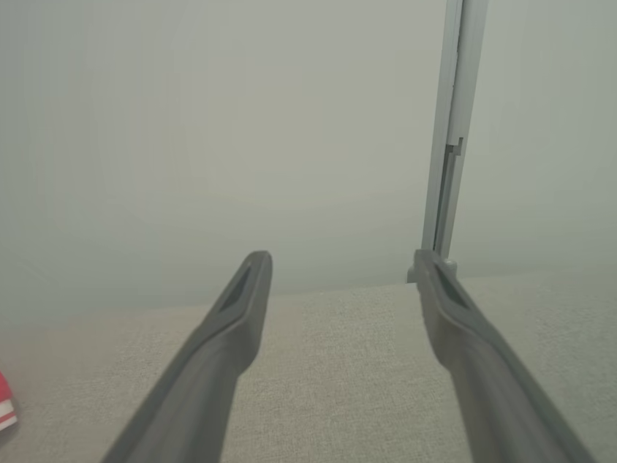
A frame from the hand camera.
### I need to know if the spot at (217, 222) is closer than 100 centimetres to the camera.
Yes.

